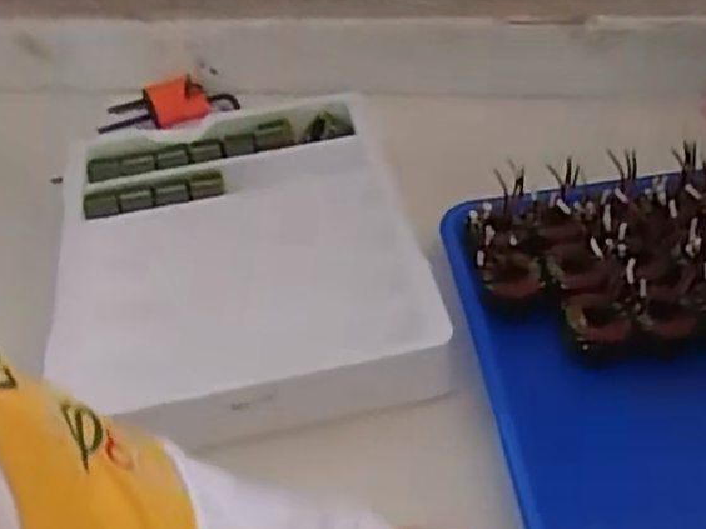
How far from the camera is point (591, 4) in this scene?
2.630 feet

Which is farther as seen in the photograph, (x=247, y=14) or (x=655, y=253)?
(x=247, y=14)

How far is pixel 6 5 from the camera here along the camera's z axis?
0.888m

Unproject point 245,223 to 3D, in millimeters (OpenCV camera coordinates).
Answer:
(-82, -32, 662)

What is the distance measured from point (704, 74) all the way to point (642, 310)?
1.263 ft

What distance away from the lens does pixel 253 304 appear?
624mm

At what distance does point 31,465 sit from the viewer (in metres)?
0.244

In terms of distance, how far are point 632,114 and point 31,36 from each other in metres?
0.608

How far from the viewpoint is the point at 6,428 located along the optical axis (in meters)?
0.238

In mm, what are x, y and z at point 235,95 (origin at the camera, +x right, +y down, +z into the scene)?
(-116, -168, 857)

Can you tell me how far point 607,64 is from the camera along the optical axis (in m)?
0.799

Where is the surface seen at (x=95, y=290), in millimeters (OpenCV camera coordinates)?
(-191, 20, 639)

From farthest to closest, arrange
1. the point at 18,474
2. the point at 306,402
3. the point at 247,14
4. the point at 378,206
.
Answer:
1. the point at 247,14
2. the point at 378,206
3. the point at 306,402
4. the point at 18,474

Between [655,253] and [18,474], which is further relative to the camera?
[655,253]

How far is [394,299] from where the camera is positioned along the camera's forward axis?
59.0 cm

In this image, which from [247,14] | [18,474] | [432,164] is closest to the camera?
[18,474]

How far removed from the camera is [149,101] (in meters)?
0.851

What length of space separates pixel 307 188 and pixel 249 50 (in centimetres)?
20.6

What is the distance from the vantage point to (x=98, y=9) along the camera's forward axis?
85.2cm

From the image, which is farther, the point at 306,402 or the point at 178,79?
the point at 178,79

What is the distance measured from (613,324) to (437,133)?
0.392m

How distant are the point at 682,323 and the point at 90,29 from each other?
2.064 ft

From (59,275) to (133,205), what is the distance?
0.079 m
